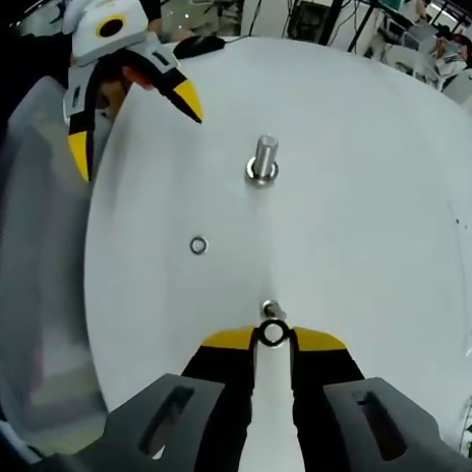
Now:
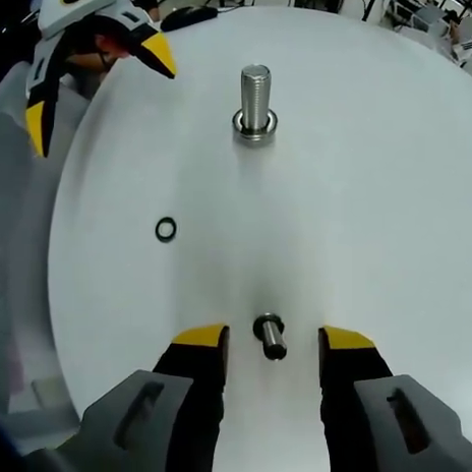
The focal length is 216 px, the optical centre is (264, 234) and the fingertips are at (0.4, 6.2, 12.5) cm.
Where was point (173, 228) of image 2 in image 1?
[204, 245]
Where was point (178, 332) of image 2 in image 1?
[208, 334]
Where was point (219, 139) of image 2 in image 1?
[233, 178]
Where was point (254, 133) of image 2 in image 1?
[262, 179]
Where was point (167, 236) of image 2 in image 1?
[199, 251]
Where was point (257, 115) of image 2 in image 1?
[265, 167]
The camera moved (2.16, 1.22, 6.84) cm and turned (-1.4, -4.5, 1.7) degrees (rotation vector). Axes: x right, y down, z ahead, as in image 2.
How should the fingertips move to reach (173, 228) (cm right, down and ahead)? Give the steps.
Same point in image 1: (204, 245)
Lens distortion: too large to triangulate
Estimated depth ≈ 14.9 cm
Right of the camera ≈ -6.7 cm
Down from the camera ≈ -0.5 cm
Offset = (right, down, depth) − fingertips = (-6.7, -0.5, 14.9) − (0.4, 6.2, 12.5) = (-7.1, -6.7, 2.4) cm
Is that point where the fingertips would close? no
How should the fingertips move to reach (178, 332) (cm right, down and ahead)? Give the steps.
Same point in image 1: (208, 334)
Lens distortion: too large to triangulate
Estimated depth ≈ 13.3 cm
Right of the camera ≈ -6.1 cm
Down from the camera ≈ 6.9 cm
Offset = (right, down, depth) − fingertips = (-6.1, 6.9, 13.3) − (0.4, 6.2, 12.5) = (-6.5, 0.7, 0.8) cm
Is that point where the fingertips would close? no
